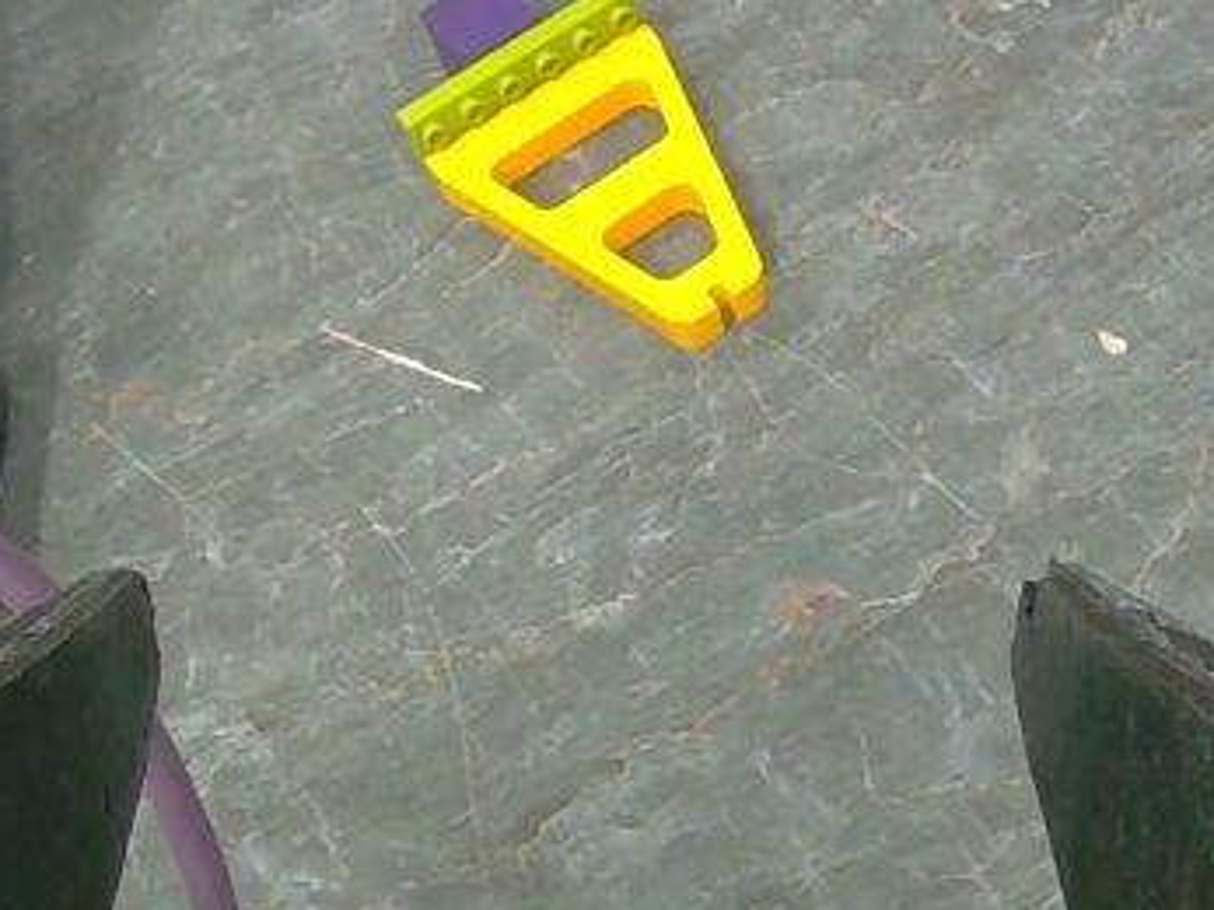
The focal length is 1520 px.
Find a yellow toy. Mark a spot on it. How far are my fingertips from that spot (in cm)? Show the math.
Where the fingertips would meet: pixel (581, 596), depth ~ 15.0 cm
Yellow toy: pixel (579, 71), depth ~ 54.4 cm
Forward = object depth - fingertip depth = 54.4 - 15.0 = 39.4 cm
Right of the fingertips ~ -0.5 cm
Down from the fingertips ~ -14.4 cm
Straight-line distance = sqrt(forward**2 + right**2 + down**2) = sqrt(39.4**2 + (-0.5)**2 + (-14.4)**2) = 42.0 cm
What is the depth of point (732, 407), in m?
0.477
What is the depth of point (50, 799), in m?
0.120
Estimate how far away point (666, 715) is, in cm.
42.8
